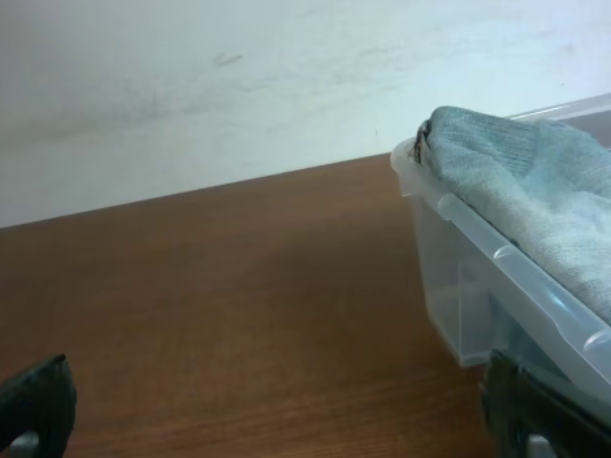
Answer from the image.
Question: What's the forward offset of the light jeans at (568, 212) from the fingertips along the tool axis?
a. 0.335 m
b. 0.616 m
c. 0.099 m
d. 0.182 m
Answer: c

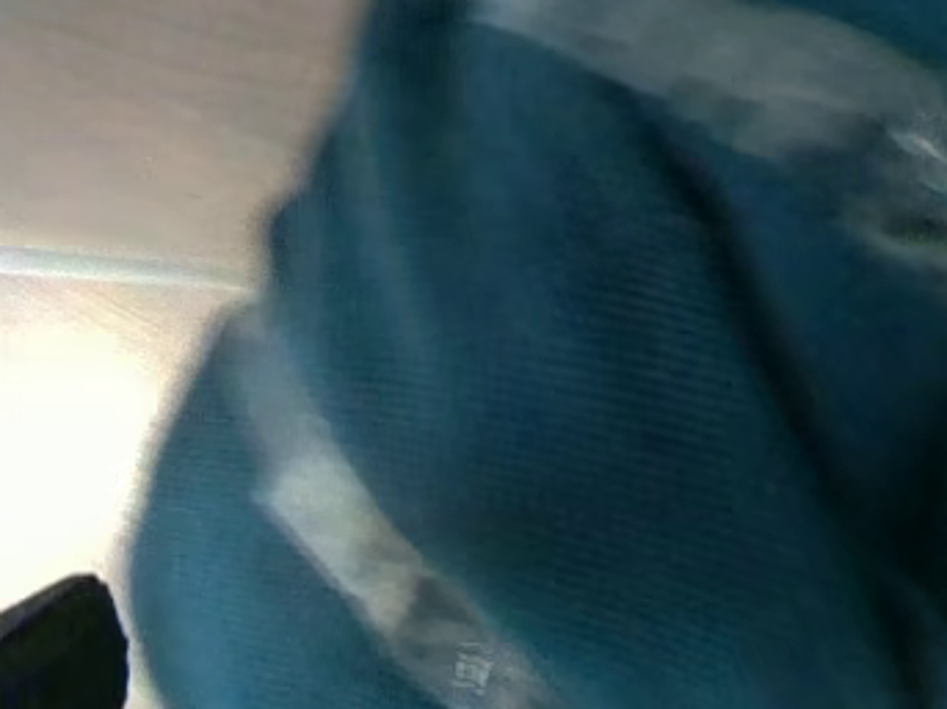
Question: What's the forward offset of the blue garment at (721, 302) from the fingertips along the tool axis?
a. 0.017 m
b. 0.035 m
Answer: a

